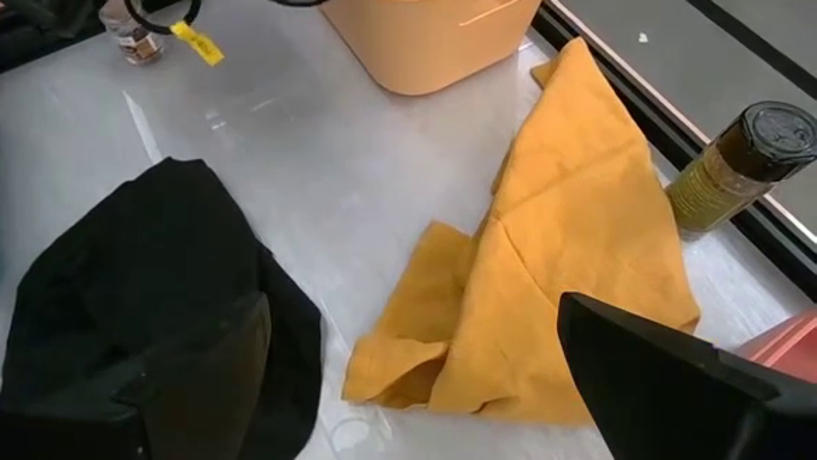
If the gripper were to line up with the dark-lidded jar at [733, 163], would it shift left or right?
right
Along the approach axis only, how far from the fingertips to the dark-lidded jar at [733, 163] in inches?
6.8
